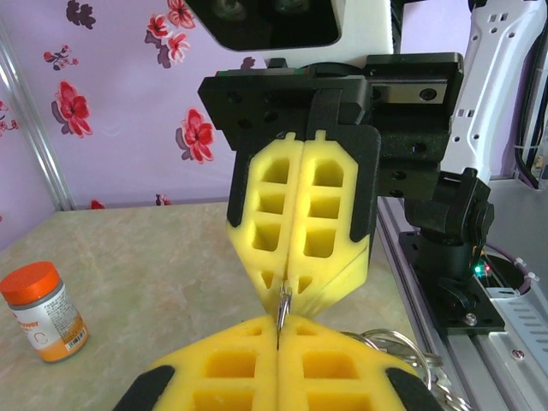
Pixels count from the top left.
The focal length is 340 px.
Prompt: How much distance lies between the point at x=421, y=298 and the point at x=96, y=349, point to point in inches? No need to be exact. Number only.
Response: 16

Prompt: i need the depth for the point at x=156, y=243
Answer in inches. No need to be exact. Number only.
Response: 24

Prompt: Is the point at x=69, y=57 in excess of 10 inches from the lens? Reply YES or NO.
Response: YES

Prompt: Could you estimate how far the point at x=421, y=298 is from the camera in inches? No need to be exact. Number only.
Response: 16

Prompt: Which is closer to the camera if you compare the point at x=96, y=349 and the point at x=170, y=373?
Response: point at x=170, y=373

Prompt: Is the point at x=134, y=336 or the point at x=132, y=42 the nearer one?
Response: point at x=134, y=336

